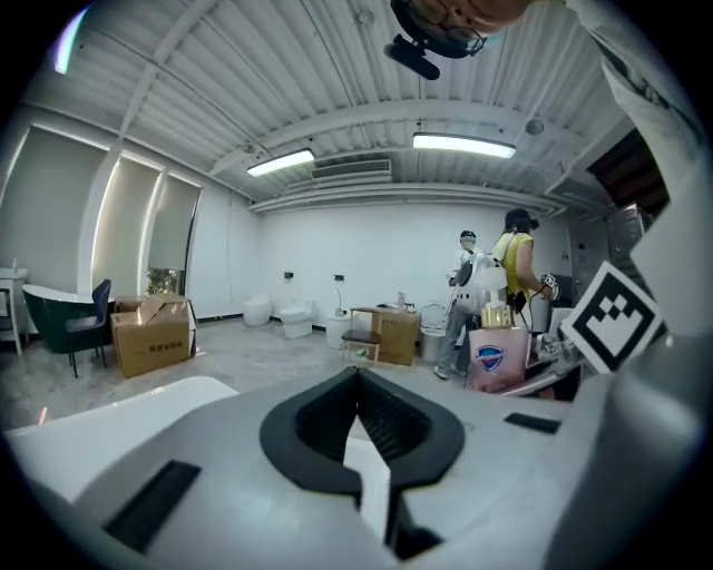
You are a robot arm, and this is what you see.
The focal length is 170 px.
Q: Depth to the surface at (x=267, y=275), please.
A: 3.63 meters
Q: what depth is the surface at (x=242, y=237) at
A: 3.31 meters
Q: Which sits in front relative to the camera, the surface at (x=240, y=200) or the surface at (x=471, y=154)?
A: The surface at (x=471, y=154)
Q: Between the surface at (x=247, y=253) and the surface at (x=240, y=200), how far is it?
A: 1.22 meters
